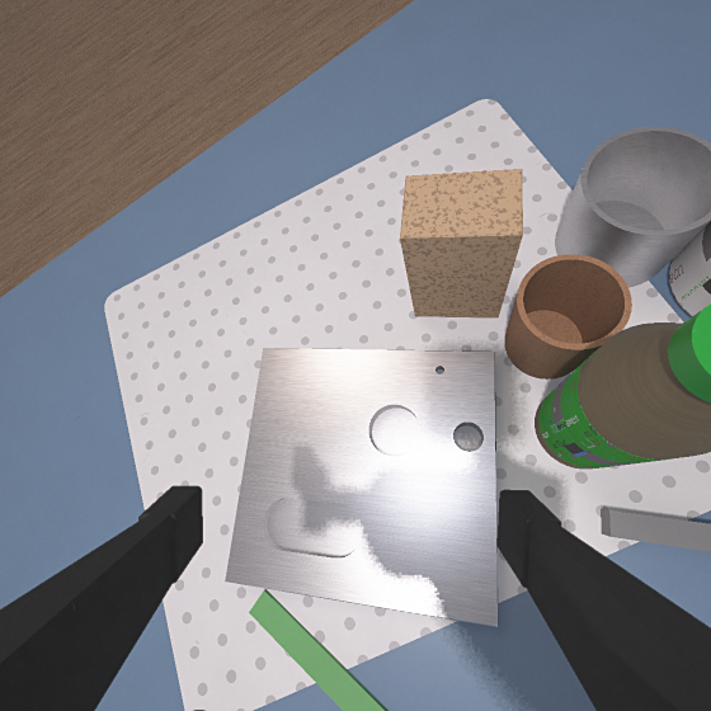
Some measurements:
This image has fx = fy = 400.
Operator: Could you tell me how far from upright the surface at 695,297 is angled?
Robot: about 0°
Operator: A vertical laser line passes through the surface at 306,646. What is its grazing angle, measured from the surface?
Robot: about 90°
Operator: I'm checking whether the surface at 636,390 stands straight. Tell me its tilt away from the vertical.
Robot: about 22°
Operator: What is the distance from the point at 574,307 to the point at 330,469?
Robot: about 8 in
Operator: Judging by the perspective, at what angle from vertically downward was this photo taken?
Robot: about 22°
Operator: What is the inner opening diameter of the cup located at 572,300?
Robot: about 2 in
